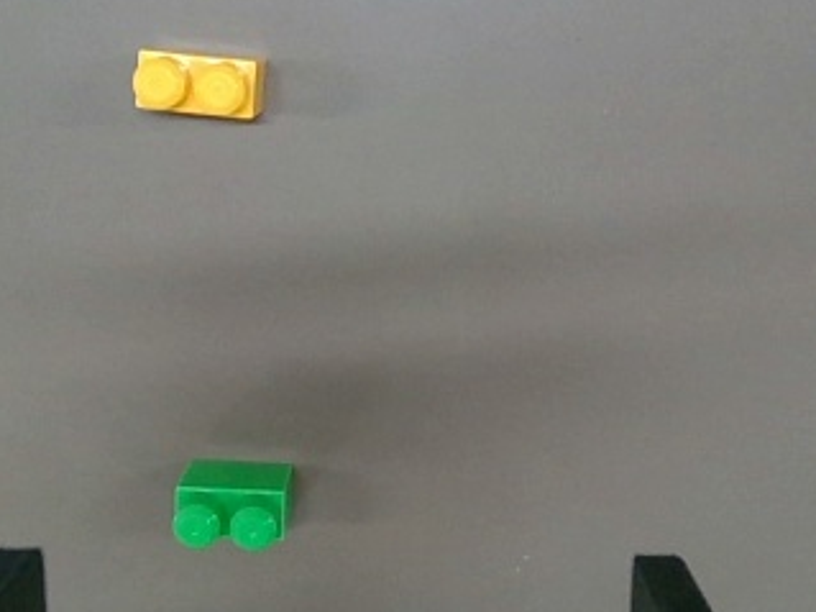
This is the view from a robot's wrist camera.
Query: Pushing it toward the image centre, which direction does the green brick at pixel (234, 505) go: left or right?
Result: right
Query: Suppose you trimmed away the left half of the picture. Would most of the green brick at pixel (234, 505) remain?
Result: no
